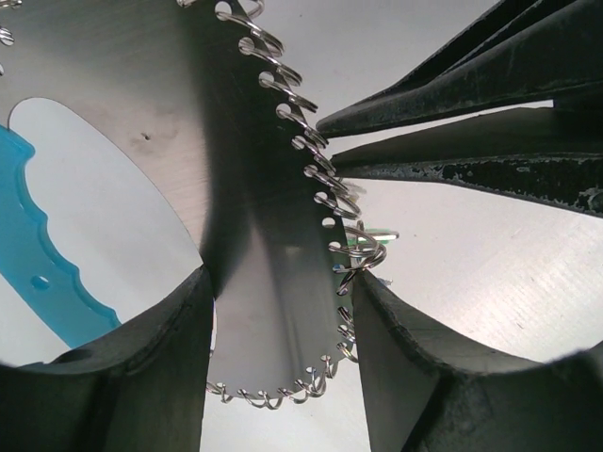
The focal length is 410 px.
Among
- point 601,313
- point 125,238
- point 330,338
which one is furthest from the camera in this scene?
point 125,238

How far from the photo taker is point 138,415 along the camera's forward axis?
2.75 inches

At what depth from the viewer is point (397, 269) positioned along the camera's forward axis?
0.968ft

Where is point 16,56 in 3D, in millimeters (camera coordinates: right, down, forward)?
(-78, -46, 108)

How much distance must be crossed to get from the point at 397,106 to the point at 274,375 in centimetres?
11.2

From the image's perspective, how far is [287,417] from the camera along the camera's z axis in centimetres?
32.9

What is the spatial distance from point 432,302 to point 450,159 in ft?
0.661

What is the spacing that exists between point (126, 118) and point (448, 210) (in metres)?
0.226

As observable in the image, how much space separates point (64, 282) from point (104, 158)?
0.718ft

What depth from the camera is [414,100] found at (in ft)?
0.371

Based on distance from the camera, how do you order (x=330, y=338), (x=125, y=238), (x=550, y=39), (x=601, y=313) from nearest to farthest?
(x=550, y=39) < (x=330, y=338) < (x=601, y=313) < (x=125, y=238)

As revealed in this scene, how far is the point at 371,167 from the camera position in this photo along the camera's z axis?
12.8 cm

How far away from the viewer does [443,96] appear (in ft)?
0.351

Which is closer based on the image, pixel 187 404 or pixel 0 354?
pixel 187 404

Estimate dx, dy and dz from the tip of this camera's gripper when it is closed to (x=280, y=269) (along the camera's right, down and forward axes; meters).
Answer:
(-0.001, -0.004, -0.009)

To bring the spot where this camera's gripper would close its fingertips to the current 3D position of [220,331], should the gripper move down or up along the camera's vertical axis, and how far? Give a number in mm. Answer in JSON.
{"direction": "down", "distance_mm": 22}

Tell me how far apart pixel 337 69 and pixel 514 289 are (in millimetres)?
195

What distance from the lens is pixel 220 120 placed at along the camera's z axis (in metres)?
0.115

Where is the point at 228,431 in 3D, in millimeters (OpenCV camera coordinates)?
(-62, 176, 343)

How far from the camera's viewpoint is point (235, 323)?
15.2cm

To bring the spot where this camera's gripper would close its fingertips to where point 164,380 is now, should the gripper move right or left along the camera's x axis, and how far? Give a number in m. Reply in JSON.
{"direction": "left", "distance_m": 0.023}

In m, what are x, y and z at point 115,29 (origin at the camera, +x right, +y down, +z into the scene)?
(-0.048, -0.051, 0.104)

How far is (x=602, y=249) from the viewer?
0.265 m

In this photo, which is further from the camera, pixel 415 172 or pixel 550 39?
pixel 415 172

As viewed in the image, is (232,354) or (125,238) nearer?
(232,354)

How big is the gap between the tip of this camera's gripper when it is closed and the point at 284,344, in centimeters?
2.7

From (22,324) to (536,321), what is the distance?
43.9 centimetres
